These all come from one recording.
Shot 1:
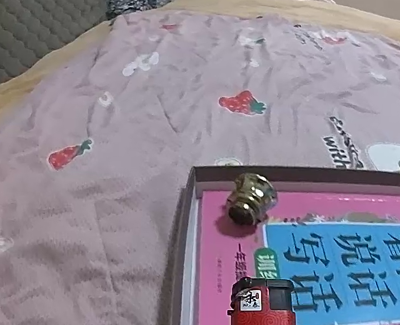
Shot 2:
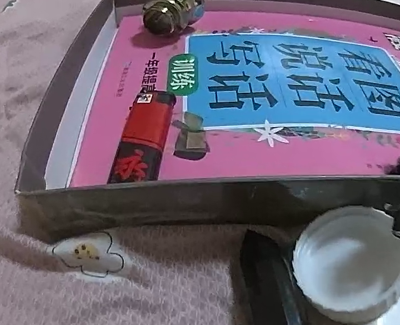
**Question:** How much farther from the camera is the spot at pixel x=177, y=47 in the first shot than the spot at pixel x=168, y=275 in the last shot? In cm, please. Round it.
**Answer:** 57 cm.

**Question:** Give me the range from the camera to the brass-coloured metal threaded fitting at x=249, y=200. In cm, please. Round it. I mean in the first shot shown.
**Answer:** 29 cm.

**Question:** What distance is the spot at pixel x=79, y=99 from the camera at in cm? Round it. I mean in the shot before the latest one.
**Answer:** 54 cm.

